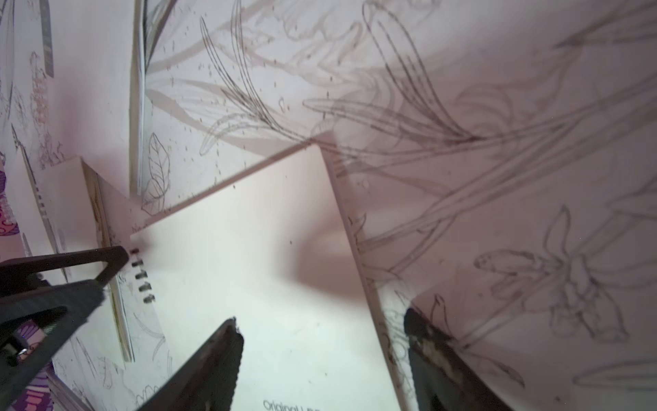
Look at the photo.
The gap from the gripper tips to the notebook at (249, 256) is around 0.062 meters.
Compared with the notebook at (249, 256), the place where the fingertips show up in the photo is lower.
